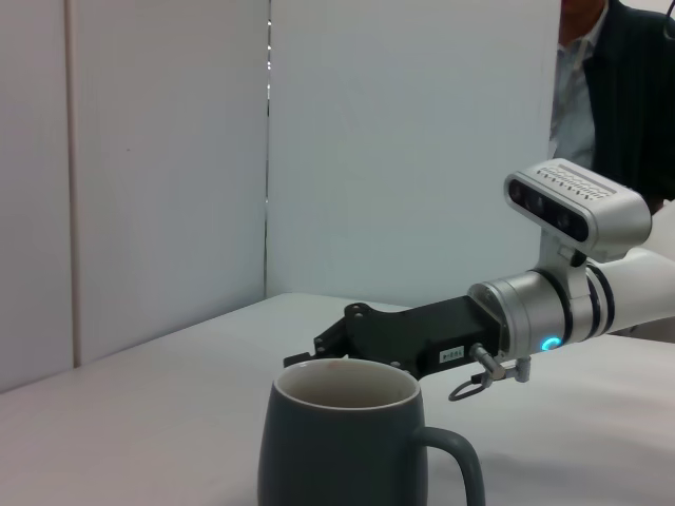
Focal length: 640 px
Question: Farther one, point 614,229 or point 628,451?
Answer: point 628,451

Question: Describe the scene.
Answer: A dark mug stands in the foreground on a white surface, with a robot arm and its black gripper behind it. White panels line the background, and part of a person in a dark jacket is visible at the upper right.

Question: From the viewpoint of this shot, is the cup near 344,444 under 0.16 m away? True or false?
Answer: false

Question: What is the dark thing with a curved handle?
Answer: It is a dark gray mug with a pale interior.

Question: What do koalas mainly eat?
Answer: Koalas mainly eat eucalyptus leaves.

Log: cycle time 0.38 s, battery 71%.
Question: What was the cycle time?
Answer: The cycle time was 0.38 s.

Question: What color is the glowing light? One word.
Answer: Blue

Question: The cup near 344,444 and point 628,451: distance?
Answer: 0.278 m

